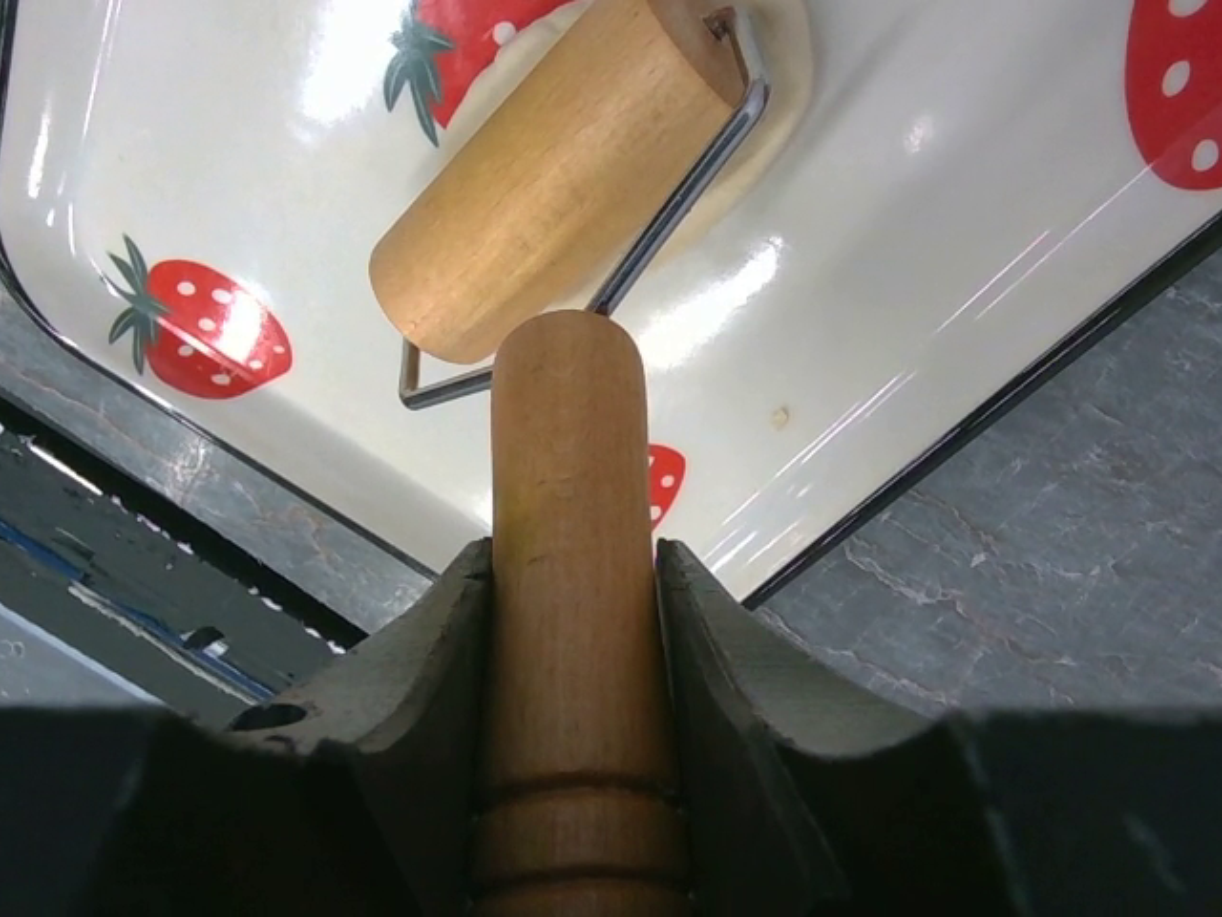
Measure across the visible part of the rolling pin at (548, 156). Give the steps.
Real size ≈ 3.9 cm
Opposite edges: (498, 111), (635, 235)
Apparent size = √((635 - 498)² + (235 - 111)²) = 185 px
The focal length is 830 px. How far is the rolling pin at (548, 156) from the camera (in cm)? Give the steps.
Depth = focal length · real size / apparent size = 830 · 3.9 / 185 = 17.5 cm
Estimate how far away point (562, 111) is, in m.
0.167
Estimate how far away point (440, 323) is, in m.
0.196
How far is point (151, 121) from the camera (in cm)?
22.9
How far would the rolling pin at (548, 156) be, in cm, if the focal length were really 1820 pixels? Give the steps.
Depth = focal length · real size / apparent size = 1820 · 3.9 / 185 = 38.4 cm
